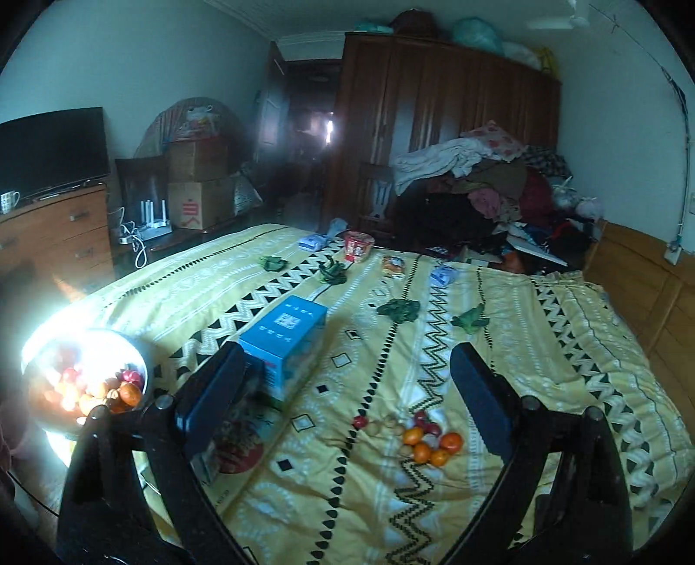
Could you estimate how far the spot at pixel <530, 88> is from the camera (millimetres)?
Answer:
Approx. 1347 millimetres
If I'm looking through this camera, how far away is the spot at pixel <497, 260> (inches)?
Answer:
Approx. 53.2 inches
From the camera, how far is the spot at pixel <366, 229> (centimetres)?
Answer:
Approx. 207.5 centimetres
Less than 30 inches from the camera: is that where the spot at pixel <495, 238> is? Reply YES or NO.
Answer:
NO
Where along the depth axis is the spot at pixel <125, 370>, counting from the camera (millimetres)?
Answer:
Approx. 351 millimetres
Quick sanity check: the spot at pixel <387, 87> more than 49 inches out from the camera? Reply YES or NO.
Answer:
YES
